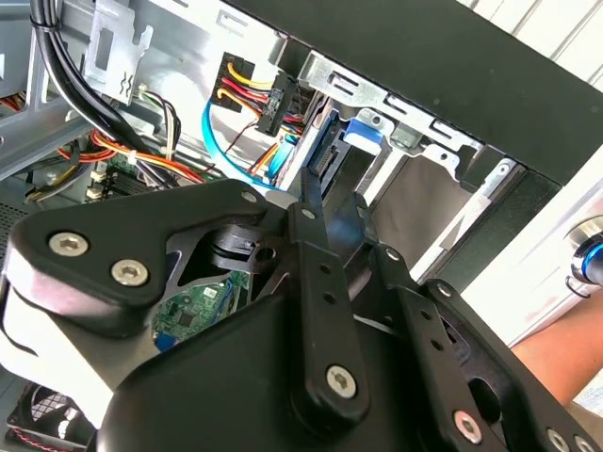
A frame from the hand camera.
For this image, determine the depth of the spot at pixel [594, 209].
35.2 centimeters.
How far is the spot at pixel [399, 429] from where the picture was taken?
6.8 centimeters.
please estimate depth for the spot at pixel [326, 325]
7.5 centimeters.
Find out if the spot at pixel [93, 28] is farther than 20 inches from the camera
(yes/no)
No.
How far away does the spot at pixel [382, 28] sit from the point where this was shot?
13.1 centimeters.
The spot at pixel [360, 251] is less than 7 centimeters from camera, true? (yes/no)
No.
